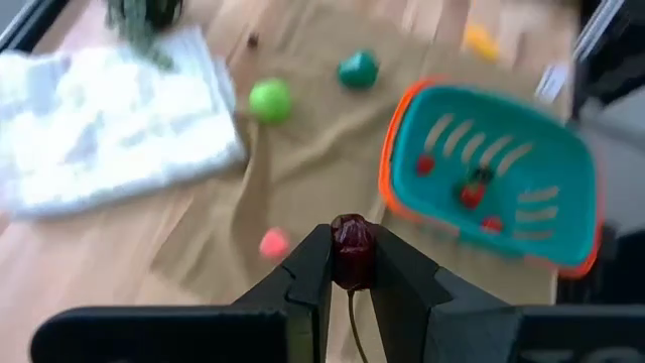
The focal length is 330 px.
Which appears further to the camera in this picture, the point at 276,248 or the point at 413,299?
the point at 276,248

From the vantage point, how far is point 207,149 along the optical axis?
14.71 inches

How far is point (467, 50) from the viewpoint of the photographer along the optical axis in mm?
500

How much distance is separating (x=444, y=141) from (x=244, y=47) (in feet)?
0.991

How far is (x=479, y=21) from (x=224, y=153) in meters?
0.457

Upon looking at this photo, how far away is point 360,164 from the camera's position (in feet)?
1.376

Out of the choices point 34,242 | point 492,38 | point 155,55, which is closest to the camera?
point 34,242

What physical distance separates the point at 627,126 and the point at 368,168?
60.61 inches

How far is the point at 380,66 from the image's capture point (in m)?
0.470

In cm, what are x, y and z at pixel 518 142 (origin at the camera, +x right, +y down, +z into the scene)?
(23.9, -5.1, 40.0)

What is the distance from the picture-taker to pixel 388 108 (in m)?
0.446

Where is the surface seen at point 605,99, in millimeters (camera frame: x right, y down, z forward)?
(607, -184, 698)

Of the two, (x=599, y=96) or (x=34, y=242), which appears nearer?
(x=34, y=242)

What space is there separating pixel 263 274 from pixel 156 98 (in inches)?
9.64

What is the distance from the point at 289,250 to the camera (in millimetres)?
365

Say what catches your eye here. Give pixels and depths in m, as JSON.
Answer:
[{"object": "basket", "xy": [564, 166], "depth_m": 0.379}, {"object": "dark red cherry", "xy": [352, 245], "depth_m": 0.093}]

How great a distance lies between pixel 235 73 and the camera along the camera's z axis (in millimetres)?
438

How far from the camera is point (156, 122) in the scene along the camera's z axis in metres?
0.381
